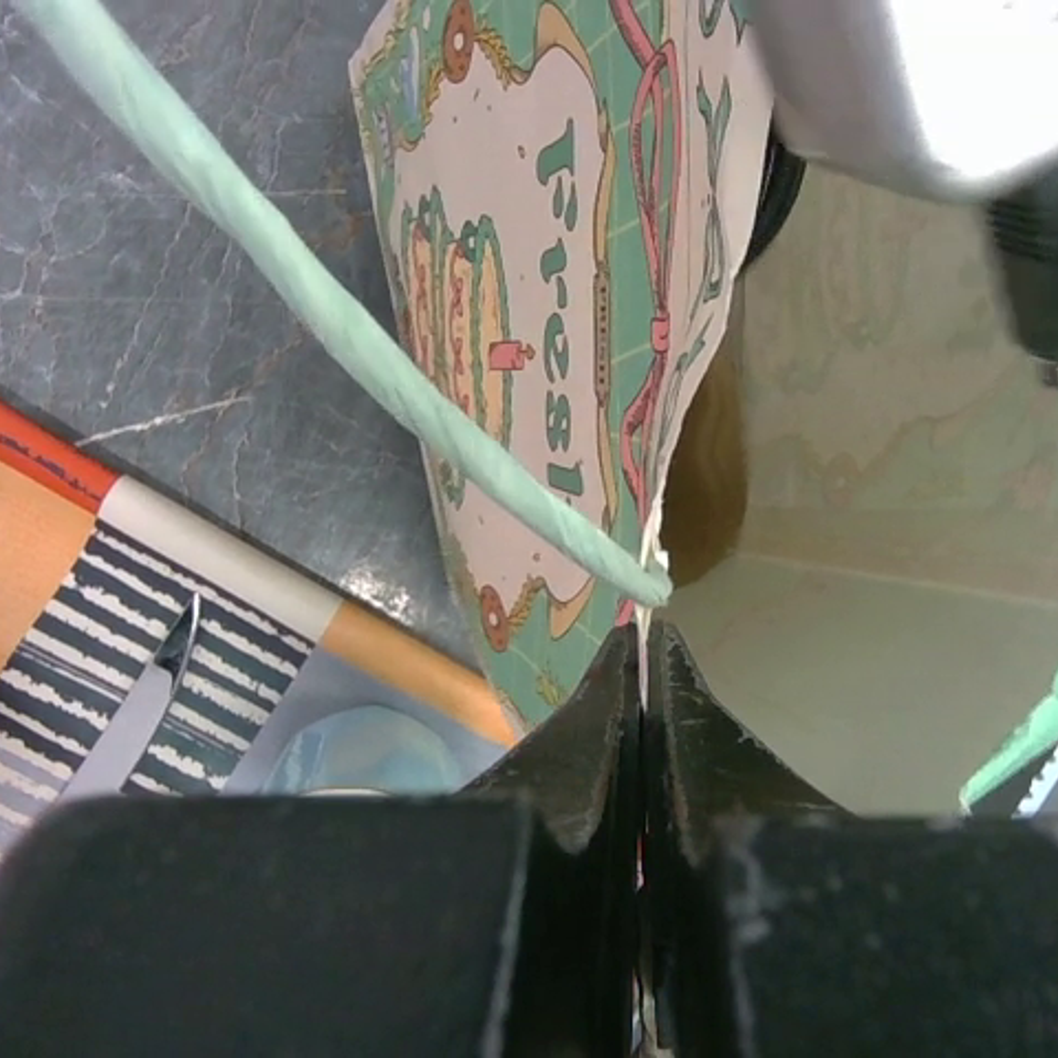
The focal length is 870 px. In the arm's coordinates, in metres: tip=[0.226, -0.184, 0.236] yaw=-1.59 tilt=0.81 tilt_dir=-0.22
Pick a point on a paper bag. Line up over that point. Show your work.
Paper bag: pixel (556, 342)
Where the gripper would land: (544, 528)
Offset right in the picture ≈ -0.011 m
Offset up in the picture ≈ 0.056 m
Picture right, in the arm's axes = (cos(yaw), sin(yaw)) = (cos(-1.59), sin(-1.59)) = (-0.019, -1.000)
Picture up, in the arm's axes = (-sin(yaw), cos(yaw)) = (1.000, -0.019)
Move = offset right × picture right + offset up × picture up = -0.011 × (-0.019, -1.000) + 0.056 × (1.000, -0.019) = (0.056, 0.010) m
Target = tip + move = (0.226, -0.184) + (0.056, 0.010) = (0.282, -0.174) m
Length of the move = √(0.056² + 0.010²) = 0.057 m
Lined up before the move (within 0.02 m)? 0.057 ≥ 0.02, so no
